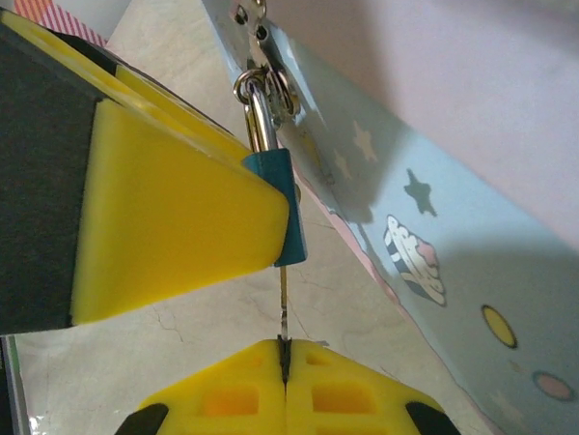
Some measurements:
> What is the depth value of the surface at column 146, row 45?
about 17.2 inches
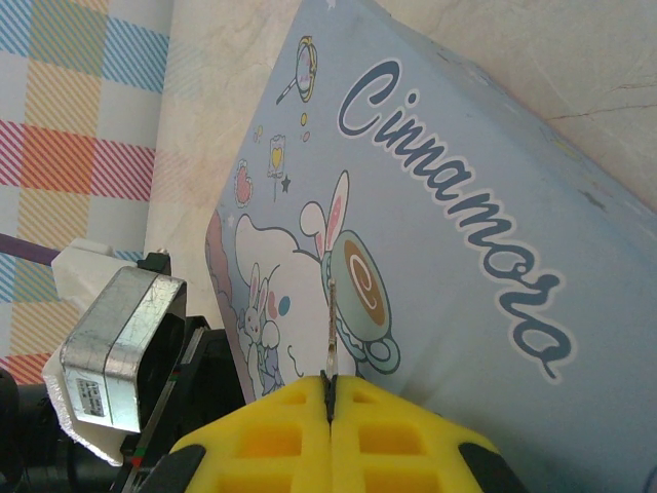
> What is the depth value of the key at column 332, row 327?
about 3.9 inches
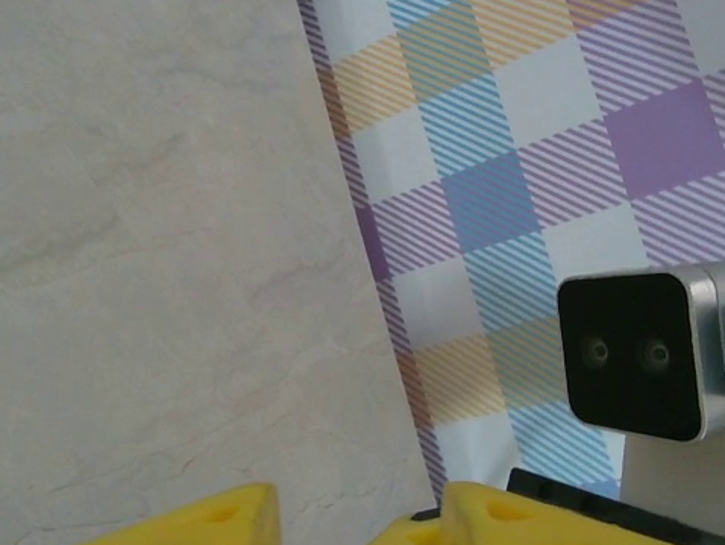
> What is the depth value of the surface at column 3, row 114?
about 11.9 inches
